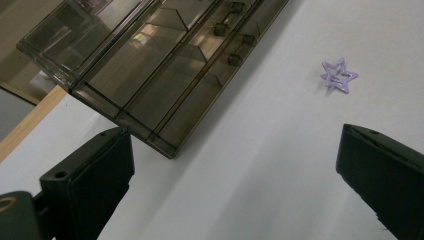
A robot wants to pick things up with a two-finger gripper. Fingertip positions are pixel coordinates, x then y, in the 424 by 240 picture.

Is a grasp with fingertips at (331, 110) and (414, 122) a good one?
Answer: No

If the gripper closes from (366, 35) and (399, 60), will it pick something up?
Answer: No

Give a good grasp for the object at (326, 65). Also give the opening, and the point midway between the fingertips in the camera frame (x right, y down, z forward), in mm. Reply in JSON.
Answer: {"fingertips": [[302, 67], [367, 73]], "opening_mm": 47, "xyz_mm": [98, -41, 176]}

